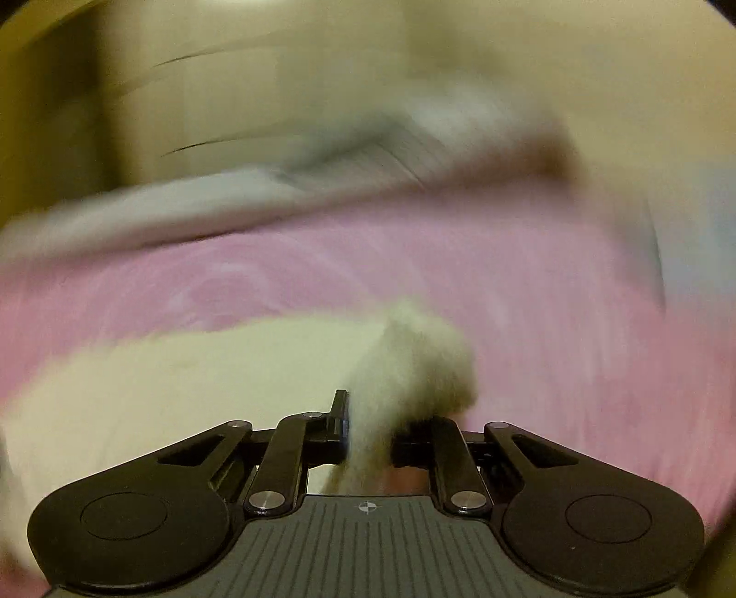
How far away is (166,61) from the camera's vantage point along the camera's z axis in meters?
1.314

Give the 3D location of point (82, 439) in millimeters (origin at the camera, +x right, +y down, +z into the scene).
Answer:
(-256, 102, 231)

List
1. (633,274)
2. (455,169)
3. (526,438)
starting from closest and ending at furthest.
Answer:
(526,438) < (633,274) < (455,169)

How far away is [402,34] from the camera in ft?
4.733

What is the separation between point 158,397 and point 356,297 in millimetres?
273

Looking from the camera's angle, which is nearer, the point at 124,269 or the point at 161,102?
the point at 124,269

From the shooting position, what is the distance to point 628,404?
0.235 meters

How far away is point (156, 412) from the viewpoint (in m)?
0.266

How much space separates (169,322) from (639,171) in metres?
1.081

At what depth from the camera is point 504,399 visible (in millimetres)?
269

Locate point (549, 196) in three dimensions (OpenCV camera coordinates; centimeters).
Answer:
(55.1, -38.6, 85.8)

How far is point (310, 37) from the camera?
4.606 ft

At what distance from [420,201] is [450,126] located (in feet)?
0.717

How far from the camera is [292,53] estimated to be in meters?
1.450

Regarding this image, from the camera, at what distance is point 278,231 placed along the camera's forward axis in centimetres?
72.7

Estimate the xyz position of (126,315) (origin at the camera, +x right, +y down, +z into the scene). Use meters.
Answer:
(-0.384, -0.021, 0.474)

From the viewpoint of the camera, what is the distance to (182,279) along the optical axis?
0.564m

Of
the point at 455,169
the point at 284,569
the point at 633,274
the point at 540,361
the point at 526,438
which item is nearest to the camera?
the point at 284,569

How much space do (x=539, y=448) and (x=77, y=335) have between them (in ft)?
2.076

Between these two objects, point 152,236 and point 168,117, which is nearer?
point 152,236

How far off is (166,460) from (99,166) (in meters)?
2.645

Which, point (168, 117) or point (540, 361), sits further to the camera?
point (168, 117)
